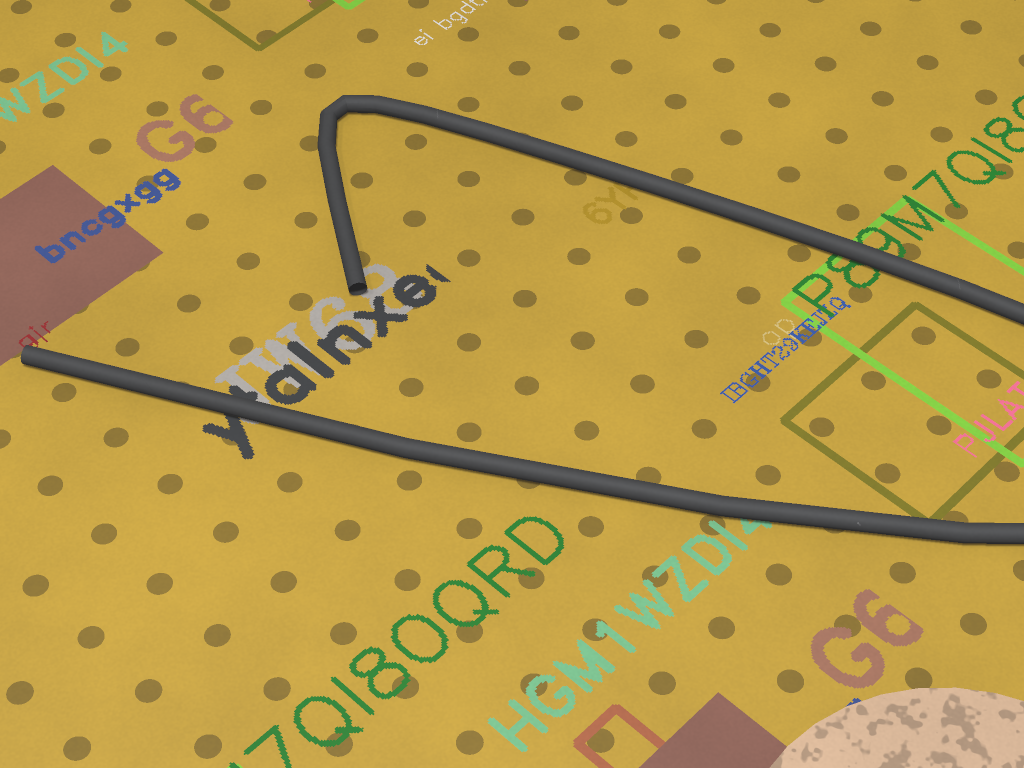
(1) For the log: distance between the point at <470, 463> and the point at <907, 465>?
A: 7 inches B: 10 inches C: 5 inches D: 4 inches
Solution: D
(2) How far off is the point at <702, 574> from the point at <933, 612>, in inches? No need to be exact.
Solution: 2 inches.
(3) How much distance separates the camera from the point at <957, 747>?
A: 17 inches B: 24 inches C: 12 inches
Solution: A
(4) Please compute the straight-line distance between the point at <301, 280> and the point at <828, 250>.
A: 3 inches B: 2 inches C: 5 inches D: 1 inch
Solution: C
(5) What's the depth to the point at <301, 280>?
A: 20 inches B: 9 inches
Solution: A
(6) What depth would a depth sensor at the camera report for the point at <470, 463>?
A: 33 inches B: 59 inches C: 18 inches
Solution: C
